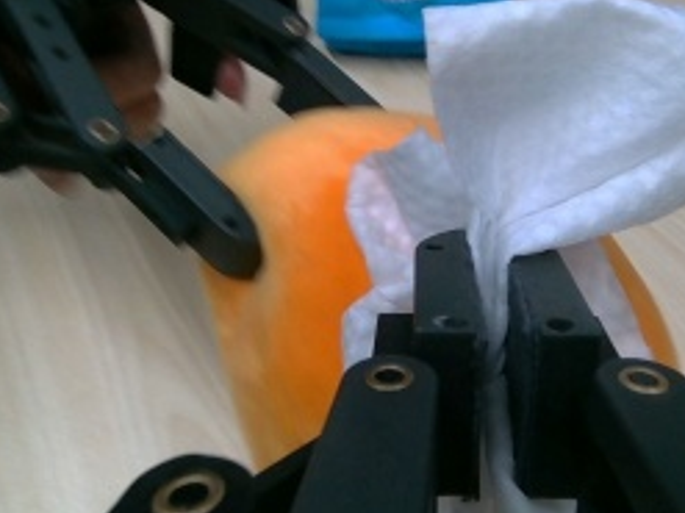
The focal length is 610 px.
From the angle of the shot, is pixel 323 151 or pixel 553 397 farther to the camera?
pixel 323 151

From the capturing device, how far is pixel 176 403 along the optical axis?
0.235 metres

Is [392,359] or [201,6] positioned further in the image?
[201,6]

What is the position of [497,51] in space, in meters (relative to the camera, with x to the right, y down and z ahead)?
(0.024, -0.031, 0.089)

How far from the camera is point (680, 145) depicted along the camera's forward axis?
0.084 metres

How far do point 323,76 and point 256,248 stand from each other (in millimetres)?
71

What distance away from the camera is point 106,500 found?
0.215 metres

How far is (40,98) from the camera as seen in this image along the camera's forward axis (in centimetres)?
16.8

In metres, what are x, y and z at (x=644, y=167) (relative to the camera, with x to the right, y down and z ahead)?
(0.046, -0.013, 0.085)

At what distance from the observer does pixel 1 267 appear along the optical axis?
281 mm

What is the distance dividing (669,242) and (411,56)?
190 millimetres

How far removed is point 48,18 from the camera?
161mm

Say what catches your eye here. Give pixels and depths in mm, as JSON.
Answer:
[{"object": "white wipe", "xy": [583, 112], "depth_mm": 88}]

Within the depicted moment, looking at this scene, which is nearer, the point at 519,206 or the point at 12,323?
the point at 519,206

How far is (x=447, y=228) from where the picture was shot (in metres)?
0.102

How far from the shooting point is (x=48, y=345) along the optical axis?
0.255 metres

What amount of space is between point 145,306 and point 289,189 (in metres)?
0.155

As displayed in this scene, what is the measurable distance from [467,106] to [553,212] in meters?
0.022
